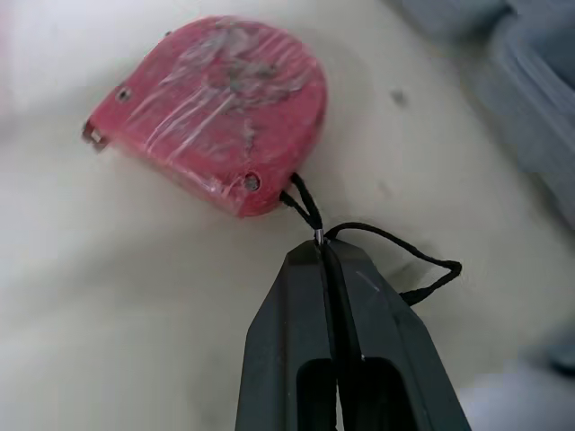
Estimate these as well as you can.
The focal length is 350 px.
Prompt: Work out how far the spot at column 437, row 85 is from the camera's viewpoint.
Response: 109 mm

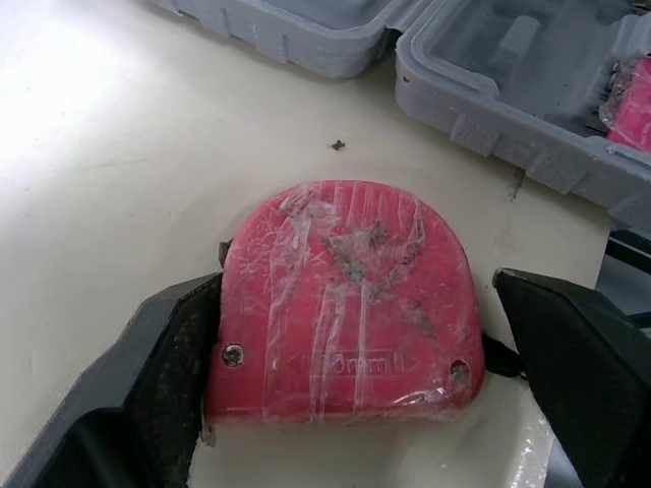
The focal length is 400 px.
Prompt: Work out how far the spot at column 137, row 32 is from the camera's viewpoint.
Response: 148 mm

